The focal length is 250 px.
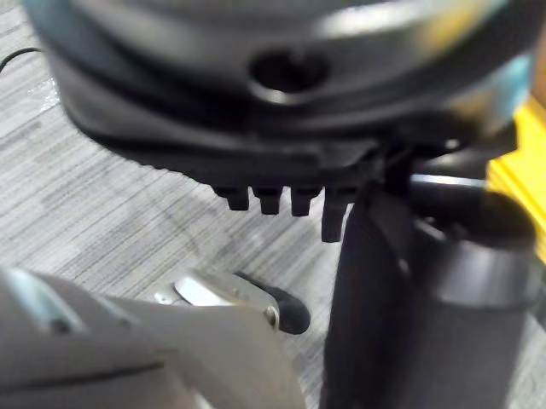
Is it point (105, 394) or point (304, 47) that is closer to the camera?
point (304, 47)

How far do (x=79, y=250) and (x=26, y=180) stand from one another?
0.593ft

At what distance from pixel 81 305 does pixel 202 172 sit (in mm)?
85

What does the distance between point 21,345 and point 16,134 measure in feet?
2.265

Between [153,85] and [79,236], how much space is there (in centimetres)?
63.0

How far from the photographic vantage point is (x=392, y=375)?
4.5cm

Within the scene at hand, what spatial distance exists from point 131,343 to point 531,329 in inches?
36.03

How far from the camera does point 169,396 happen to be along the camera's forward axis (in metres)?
0.094

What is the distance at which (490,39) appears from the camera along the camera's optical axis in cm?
3.4

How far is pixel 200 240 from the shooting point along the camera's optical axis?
55.1 centimetres

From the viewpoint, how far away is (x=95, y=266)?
0.525 metres

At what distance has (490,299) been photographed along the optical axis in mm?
37

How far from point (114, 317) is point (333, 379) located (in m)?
0.099

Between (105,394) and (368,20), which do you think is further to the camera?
(105,394)

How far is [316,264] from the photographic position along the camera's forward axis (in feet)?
1.905

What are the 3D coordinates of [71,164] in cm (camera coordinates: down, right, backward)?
(-11.5, -44.3, -52.9)

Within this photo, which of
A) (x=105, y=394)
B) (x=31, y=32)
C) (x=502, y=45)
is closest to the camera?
(x=502, y=45)

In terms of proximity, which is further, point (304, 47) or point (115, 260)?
point (115, 260)

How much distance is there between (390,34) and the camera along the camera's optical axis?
35 mm

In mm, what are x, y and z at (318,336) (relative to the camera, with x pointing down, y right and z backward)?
(266, 77, -576)

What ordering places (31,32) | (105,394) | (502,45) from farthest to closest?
(31,32) → (105,394) → (502,45)

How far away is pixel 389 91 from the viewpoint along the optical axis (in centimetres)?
3.8

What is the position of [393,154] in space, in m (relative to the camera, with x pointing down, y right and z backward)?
(-0.012, 0.020, -0.046)
